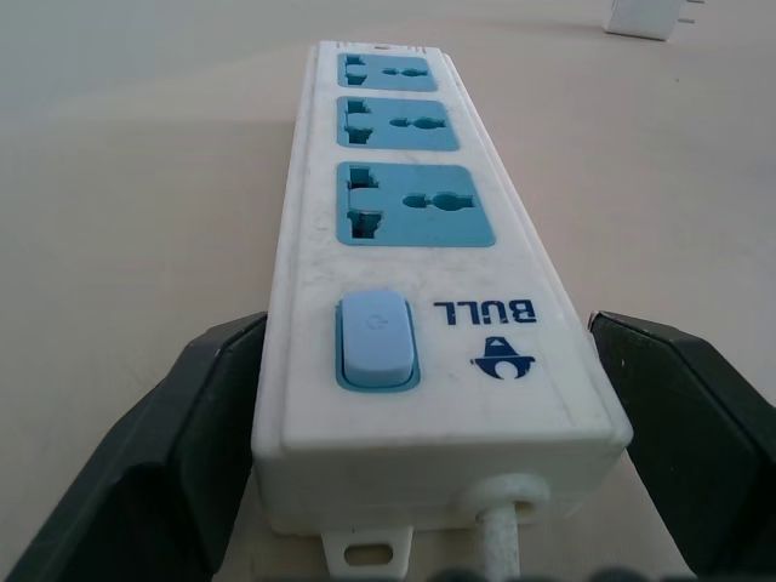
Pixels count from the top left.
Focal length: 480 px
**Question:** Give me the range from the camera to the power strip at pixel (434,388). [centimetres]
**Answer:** About 6.9 cm

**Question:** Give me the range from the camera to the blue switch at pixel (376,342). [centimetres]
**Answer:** About 7.1 cm

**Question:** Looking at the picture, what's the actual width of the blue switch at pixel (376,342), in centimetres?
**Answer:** About 1.1 cm

